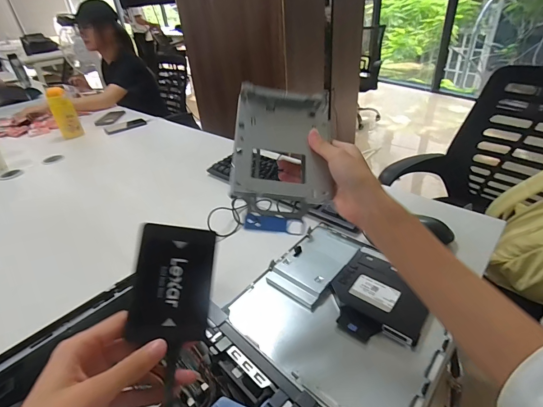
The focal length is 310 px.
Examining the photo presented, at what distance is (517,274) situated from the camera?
73.0 cm

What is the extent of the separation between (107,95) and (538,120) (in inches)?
67.86

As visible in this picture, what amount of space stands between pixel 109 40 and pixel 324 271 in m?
1.722

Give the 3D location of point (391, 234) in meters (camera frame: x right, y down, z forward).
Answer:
(0.135, 0.035, 0.352)

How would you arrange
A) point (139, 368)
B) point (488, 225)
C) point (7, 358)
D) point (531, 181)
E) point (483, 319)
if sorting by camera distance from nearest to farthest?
point (139, 368) < point (483, 319) < point (7, 358) < point (488, 225) < point (531, 181)

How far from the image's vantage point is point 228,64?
2.037m

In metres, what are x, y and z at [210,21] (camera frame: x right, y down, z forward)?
(-0.386, -1.155, 1.974)

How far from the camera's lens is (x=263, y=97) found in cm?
41.7

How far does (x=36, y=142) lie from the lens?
45.65 inches

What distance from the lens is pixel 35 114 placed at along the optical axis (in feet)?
4.616

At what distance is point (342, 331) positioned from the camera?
17.36 inches

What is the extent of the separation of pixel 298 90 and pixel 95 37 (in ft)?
3.654

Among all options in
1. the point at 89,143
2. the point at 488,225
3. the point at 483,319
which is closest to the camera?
the point at 483,319

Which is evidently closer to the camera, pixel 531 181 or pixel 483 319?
pixel 483 319

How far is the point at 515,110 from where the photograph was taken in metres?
0.956

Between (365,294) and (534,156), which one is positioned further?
(534,156)

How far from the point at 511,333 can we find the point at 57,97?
55.67 inches

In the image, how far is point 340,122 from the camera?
2.449 m

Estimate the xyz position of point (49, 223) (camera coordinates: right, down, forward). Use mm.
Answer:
(-530, 49, 737)

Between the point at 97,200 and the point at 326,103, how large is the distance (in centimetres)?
184.1

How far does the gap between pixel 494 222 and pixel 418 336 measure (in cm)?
32.7

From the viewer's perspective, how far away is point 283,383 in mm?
296

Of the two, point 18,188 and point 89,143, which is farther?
point 89,143
